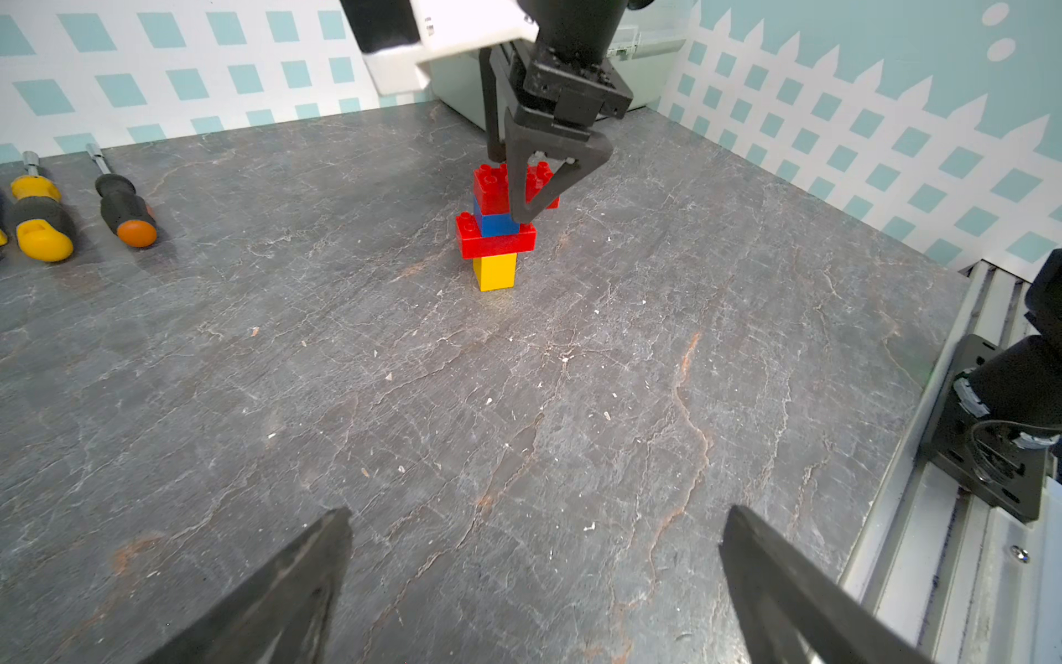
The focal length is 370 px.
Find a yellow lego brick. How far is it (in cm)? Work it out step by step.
Position in the image: (495, 268)
Opposite edges: (475, 275), (515, 270)
Apparent span = √((515 - 475)² + (275 - 270)²) = 40 px
True span ≈ 3.6 cm
Distance = focal length · true span / apparent span = 370 · 3.6 / 40 = 33.3 cm
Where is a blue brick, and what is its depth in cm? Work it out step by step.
Position in the image: (495, 224)
Opposite edges: (474, 215), (515, 233)
Apparent span = √((515 - 474)² + (233 - 215)²) = 45 px
True span ≈ 3.5 cm
Distance = focal length · true span / apparent span = 370 · 3.5 / 45 = 28.8 cm
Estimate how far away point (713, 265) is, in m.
0.41
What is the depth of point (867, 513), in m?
0.25
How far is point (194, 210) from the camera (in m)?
0.37
